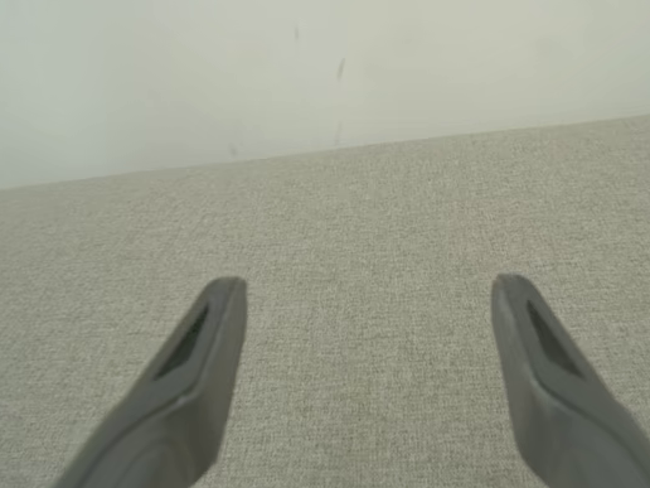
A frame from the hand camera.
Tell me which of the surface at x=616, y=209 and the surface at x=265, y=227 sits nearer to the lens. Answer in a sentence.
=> The closer one is the surface at x=616, y=209.
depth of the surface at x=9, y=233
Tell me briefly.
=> 382mm.
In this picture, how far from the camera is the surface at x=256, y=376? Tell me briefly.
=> Looks like 242mm.
